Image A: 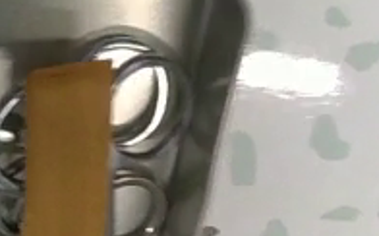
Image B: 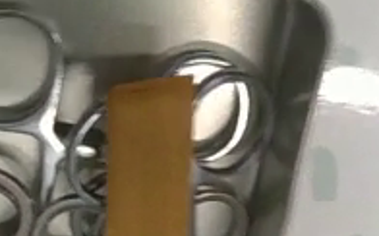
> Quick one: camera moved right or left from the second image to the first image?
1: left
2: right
2
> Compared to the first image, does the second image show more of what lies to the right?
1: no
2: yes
1
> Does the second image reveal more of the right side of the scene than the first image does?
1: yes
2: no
2
